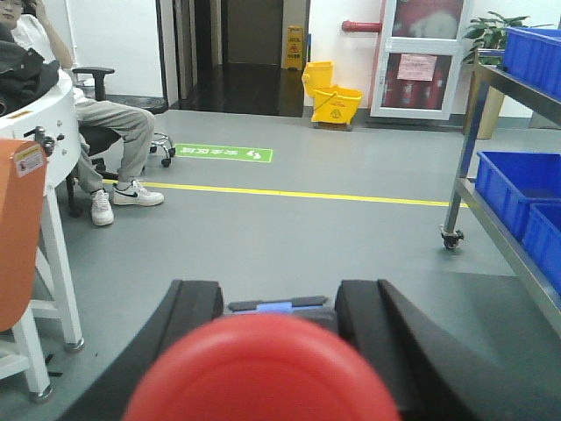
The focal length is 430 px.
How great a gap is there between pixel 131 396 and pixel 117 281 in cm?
192.0

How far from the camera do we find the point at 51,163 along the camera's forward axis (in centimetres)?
124.7

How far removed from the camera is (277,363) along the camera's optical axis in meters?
0.068

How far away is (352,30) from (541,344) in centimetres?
294.5

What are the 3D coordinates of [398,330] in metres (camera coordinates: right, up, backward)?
(0.026, -0.030, -0.097)

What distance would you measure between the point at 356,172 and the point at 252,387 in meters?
2.991

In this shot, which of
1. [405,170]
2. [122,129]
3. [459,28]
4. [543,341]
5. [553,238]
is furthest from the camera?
[459,28]

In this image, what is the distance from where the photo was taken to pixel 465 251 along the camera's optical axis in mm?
2144

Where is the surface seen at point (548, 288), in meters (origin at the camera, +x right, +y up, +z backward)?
(0.778, -0.268, -1.269)

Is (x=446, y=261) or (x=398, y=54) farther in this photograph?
(x=398, y=54)

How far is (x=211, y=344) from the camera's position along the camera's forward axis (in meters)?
0.070

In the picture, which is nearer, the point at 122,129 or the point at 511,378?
the point at 511,378

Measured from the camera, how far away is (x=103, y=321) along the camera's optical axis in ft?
5.316

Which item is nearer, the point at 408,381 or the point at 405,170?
the point at 408,381

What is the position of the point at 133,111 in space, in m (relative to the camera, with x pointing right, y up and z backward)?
(-0.796, 0.461, -2.352)

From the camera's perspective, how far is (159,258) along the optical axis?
1994 millimetres

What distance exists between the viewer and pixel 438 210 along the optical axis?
8.280 feet

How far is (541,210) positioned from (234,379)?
1.633 metres

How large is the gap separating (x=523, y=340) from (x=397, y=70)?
8.781ft

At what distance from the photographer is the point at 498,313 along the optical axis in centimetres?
173.6

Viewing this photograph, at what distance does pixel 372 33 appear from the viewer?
3.788 meters

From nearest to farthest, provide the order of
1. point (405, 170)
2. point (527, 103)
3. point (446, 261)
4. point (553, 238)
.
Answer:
point (553, 238) → point (527, 103) → point (446, 261) → point (405, 170)

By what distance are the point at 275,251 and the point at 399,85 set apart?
2.369 meters
